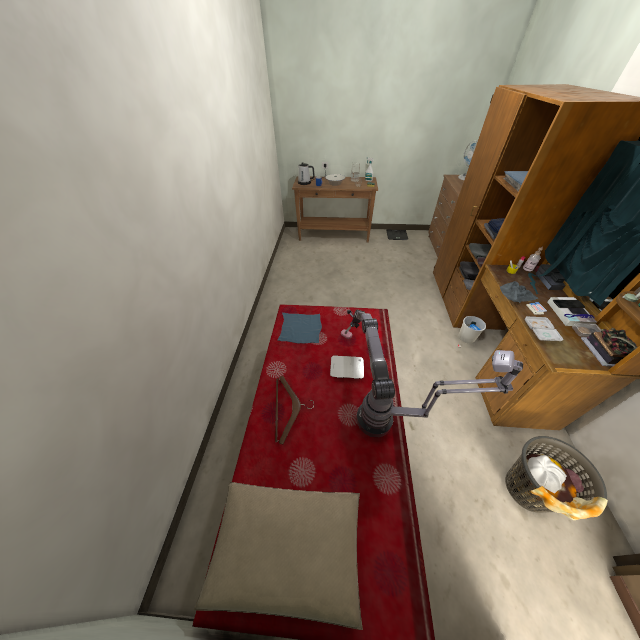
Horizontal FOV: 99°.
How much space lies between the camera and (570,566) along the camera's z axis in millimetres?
1486

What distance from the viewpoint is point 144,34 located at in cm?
119.9

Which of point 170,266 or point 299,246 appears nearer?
point 170,266

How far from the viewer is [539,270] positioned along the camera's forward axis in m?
2.067

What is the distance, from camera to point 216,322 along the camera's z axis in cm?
204.3

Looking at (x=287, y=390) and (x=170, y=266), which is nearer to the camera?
(x=170, y=266)

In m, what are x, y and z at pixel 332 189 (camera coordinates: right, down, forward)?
(0.159, -1.662, 3.440)

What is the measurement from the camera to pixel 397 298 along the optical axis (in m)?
3.078

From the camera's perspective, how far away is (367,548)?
1172 millimetres

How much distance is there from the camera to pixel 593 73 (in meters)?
1.913

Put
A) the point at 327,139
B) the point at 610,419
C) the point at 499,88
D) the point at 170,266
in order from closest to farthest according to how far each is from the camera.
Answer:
1. the point at 170,266
2. the point at 610,419
3. the point at 499,88
4. the point at 327,139

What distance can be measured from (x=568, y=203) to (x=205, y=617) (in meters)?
2.980

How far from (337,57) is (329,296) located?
256.8 centimetres

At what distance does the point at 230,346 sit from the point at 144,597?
5.006ft

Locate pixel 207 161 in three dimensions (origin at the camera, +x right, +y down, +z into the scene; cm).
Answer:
(-75.0, -105.6, 180.0)

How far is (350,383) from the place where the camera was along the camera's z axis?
1747mm

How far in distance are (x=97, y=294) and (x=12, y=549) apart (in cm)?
80.2

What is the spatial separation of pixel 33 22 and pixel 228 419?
2103 mm

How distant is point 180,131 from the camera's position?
1.491 m

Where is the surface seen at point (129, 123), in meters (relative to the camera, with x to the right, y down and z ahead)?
(-0.803, -0.828, 1.138)

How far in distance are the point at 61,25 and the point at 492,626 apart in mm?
3002

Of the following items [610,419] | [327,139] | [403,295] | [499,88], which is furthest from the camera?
[327,139]

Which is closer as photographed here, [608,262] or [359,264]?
[608,262]
